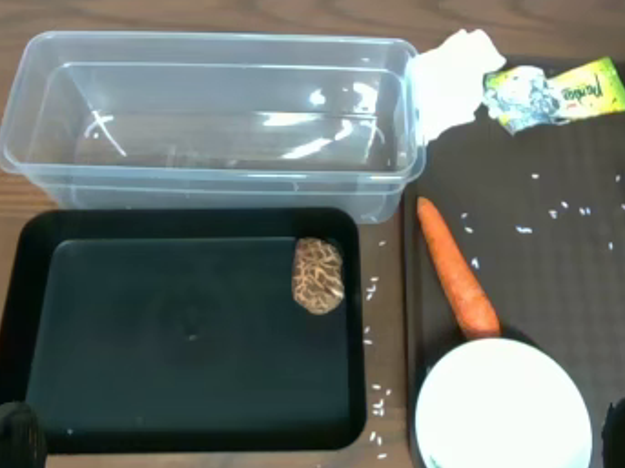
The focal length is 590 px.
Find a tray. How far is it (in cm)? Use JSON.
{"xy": [164, 356], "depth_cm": 46.8}
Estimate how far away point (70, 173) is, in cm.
43.1
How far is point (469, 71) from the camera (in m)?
0.56
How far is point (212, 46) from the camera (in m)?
0.49
